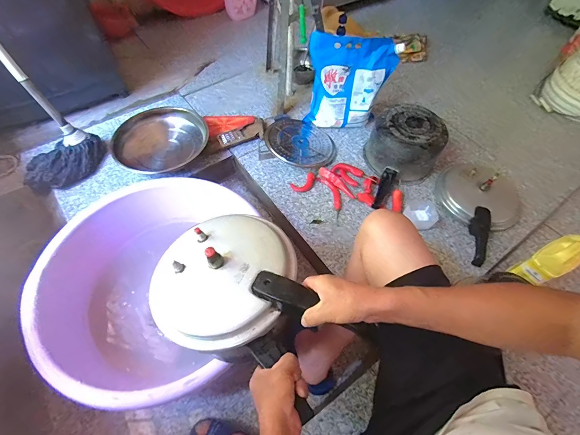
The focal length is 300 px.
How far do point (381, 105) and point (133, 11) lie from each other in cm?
126.4

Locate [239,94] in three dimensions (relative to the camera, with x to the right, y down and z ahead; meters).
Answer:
(-0.217, -0.529, 1.291)

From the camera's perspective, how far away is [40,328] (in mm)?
667

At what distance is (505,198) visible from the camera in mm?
1001

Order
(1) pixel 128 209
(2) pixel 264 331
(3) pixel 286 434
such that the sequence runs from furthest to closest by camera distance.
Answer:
(1) pixel 128 209
(2) pixel 264 331
(3) pixel 286 434

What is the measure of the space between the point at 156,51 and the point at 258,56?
0.474 m

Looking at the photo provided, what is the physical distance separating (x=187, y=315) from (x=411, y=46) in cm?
146.7

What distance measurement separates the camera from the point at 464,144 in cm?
113.5

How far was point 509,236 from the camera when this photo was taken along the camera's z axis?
37.36 inches

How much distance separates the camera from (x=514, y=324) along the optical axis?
13.53 inches

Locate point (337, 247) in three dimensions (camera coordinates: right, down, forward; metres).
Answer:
(0.143, 0.091, 0.909)

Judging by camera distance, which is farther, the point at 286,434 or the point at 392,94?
the point at 392,94

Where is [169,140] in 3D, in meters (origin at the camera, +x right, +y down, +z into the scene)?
(-0.428, -0.275, 1.066)

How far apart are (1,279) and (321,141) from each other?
42.37 inches

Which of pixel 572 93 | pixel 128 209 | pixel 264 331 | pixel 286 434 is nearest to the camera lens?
pixel 286 434

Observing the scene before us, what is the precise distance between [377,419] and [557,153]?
126.8cm

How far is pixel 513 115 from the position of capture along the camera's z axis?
4.137 feet

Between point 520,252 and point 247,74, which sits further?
point 247,74

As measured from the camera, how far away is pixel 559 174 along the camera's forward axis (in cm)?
111.6

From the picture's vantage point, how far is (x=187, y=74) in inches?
53.03

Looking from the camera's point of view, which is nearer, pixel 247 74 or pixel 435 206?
pixel 435 206

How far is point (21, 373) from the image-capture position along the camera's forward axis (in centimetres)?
75.8

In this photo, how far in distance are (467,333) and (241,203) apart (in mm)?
626
